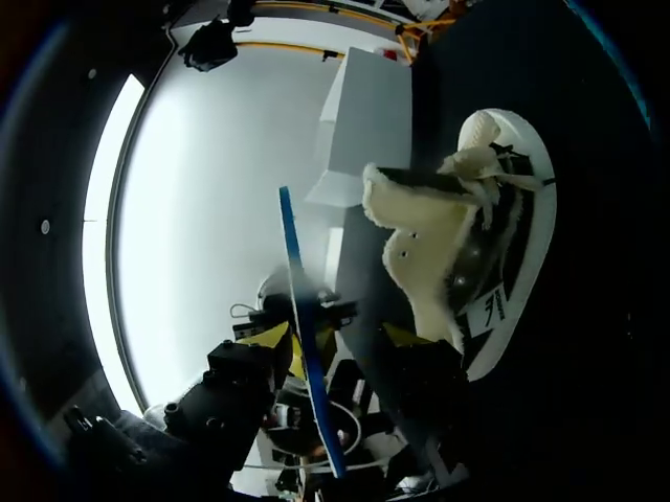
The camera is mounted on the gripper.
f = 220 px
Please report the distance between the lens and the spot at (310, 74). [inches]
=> 53 in
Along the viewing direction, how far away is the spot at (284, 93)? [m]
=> 1.35 m
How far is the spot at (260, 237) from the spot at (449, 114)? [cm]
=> 139 cm
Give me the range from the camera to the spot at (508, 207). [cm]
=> 11 cm
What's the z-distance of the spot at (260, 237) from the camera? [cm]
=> 144 cm
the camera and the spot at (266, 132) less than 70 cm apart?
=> No
